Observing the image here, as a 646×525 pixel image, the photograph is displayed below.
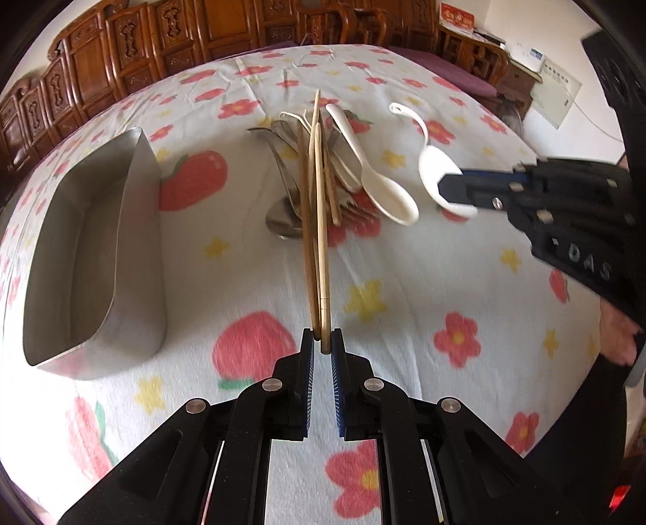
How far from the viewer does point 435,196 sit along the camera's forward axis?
0.139 m

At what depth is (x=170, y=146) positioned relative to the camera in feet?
0.714

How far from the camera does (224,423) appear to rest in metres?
0.065

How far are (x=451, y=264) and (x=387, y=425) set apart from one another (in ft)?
0.433

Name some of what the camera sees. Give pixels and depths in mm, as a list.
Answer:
- cream spoon (430, 161): 130 mm
- white plastic spoon (384, 189): 175 mm
- empty metal tray (120, 225): 103 mm
- wooden chopsticks (317, 225): 147 mm

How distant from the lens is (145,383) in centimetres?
11.7

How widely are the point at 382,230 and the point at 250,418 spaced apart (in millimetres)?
144

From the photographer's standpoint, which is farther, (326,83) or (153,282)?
(326,83)

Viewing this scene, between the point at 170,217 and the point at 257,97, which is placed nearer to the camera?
the point at 170,217

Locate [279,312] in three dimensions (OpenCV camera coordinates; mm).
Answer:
(-25, 22, 141)

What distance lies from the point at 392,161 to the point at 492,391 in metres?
0.203

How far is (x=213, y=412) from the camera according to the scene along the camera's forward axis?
67mm

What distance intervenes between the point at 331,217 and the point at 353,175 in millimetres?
46

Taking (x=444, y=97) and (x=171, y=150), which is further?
(x=444, y=97)

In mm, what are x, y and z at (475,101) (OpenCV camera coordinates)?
(290, -329, 318)

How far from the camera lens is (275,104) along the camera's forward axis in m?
0.252

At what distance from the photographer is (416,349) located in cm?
13.3

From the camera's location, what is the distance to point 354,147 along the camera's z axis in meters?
0.190
